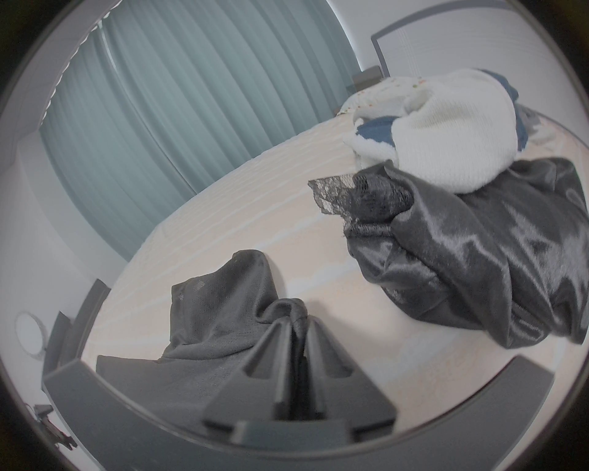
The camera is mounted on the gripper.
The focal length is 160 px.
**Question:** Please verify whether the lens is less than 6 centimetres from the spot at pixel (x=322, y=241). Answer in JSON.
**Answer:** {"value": false}

